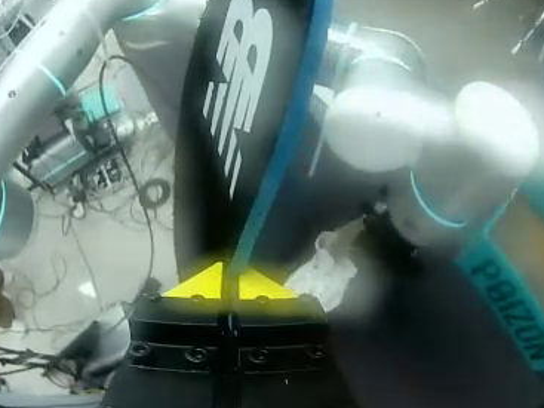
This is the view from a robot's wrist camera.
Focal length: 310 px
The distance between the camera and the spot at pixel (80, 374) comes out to 0.99 m.
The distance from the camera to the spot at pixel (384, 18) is 2.25 m.
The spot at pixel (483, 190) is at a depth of 0.23 m.
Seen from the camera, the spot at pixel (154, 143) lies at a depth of 1.91 m.
